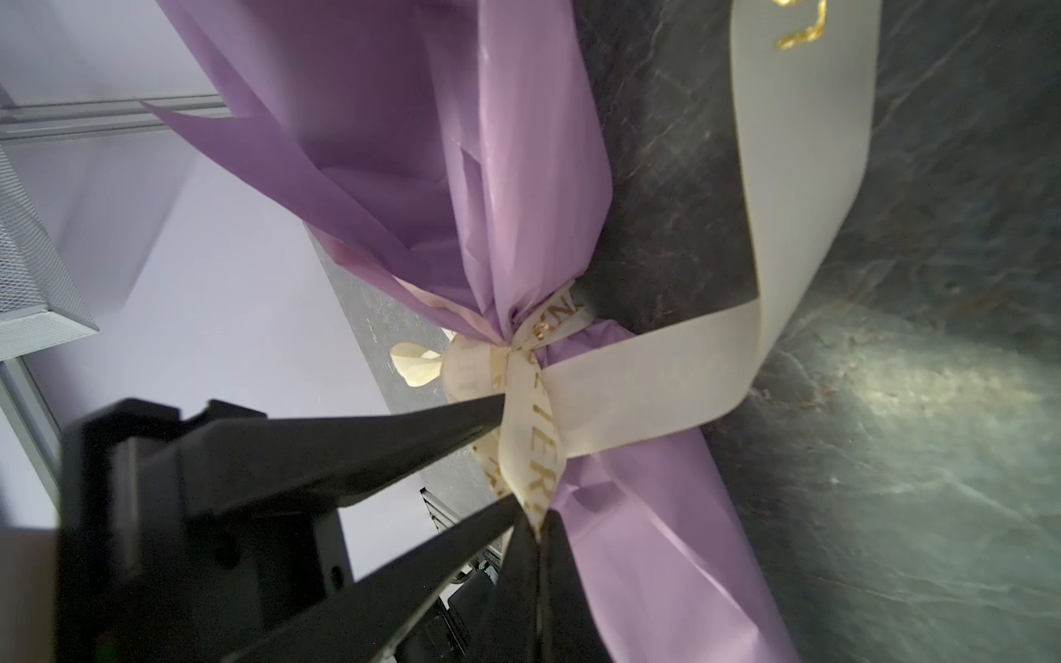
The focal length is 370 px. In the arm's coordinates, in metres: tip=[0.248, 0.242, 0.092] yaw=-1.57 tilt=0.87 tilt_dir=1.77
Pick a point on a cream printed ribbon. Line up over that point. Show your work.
Cream printed ribbon: at (576, 404)
Where the gripper would land: (600, 469)
Error right in the picture ≈ -0.011 m
Error up in the picture ≈ 0.016 m
Picture right, in the arm's axes = (cos(yaw), sin(yaw)) = (cos(-1.57), sin(-1.57)) = (0.001, -1.000)
Picture up, in the arm's axes = (-sin(yaw), cos(yaw)) = (1.000, 0.001)
Move = error right × picture right + error up × picture up = -0.011 × (0.001, -1.000) + 0.016 × (1.000, 0.001) = (0.016, 0.011) m
Goal = tip + move = (0.248, 0.242) + (0.016, 0.011) = (0.264, 0.253) m
Distance to move = √(0.016² + 0.011²) = 0.019 m
Lined up before the move (within 0.02 m)? 0.019 < 0.02, so yes
